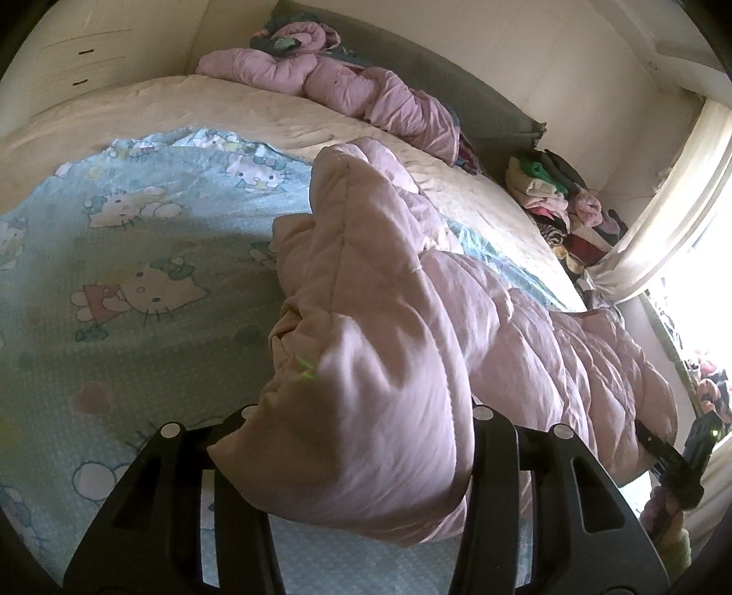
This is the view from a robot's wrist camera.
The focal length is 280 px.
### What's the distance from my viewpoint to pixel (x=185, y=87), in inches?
Roughly 26 in from the viewpoint.

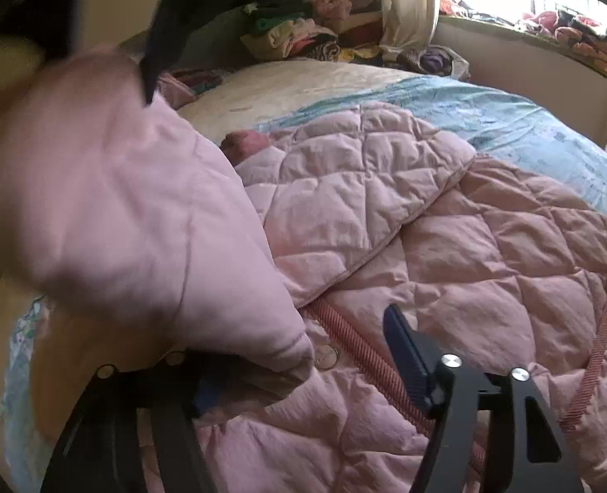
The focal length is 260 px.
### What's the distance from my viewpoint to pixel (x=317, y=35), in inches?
Roughly 46 in from the viewpoint.

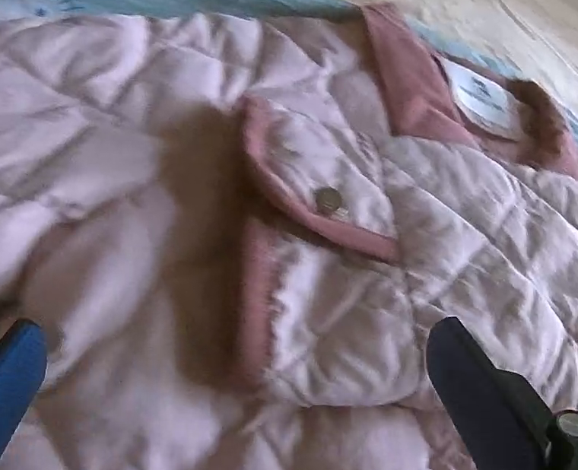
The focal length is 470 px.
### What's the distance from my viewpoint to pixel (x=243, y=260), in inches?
Roughly 7 in from the viewpoint.

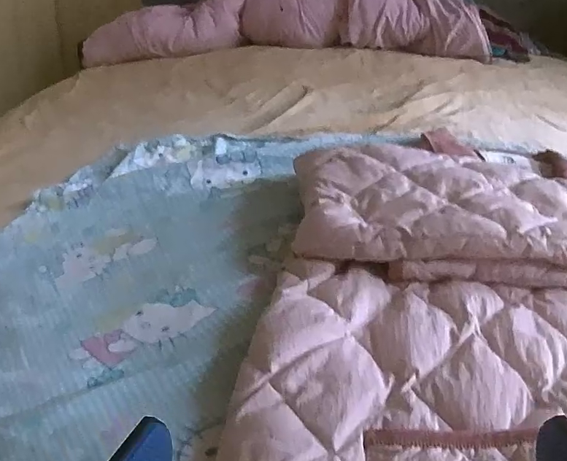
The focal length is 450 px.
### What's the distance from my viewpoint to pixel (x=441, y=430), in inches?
Roughly 9 in from the viewpoint.

